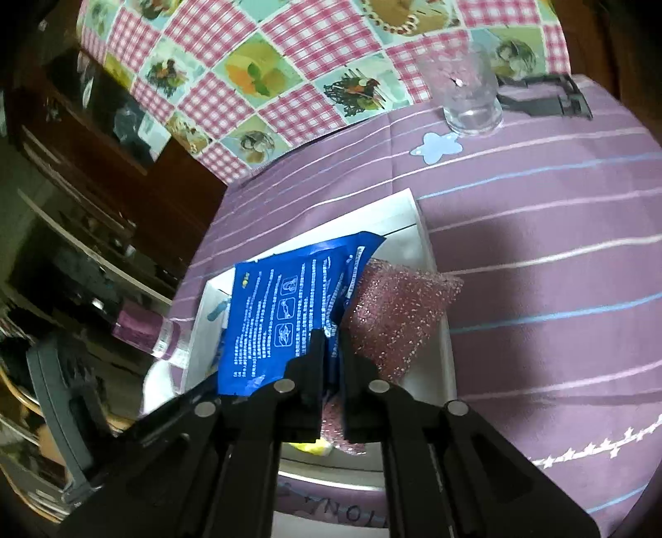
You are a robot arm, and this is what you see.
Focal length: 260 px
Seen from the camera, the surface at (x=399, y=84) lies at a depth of 0.297 m.
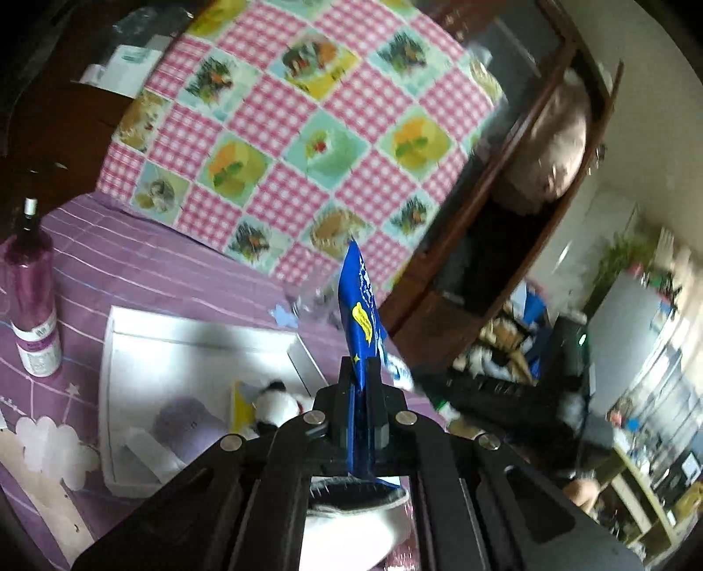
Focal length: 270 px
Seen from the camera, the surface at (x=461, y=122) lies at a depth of 0.423 m.
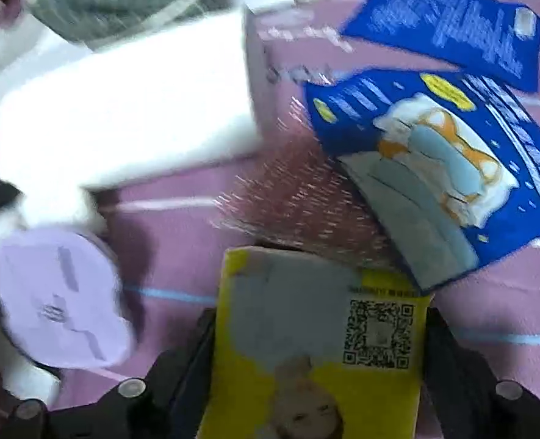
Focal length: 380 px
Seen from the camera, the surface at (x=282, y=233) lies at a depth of 0.141 m.
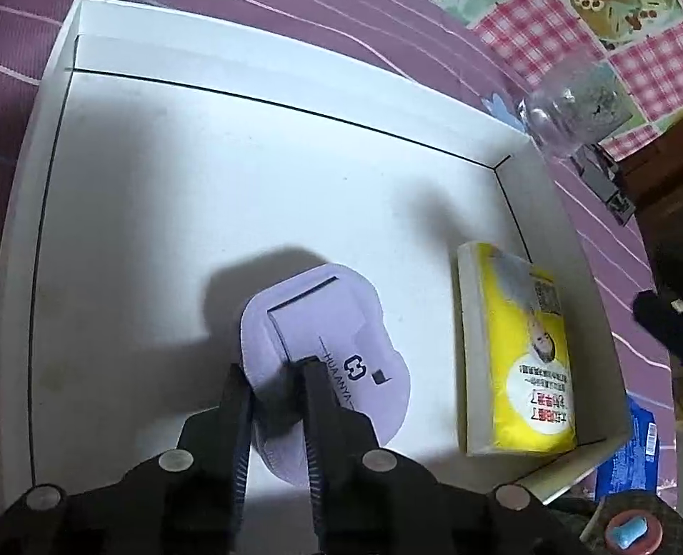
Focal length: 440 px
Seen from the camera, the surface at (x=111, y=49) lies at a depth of 0.139 m.
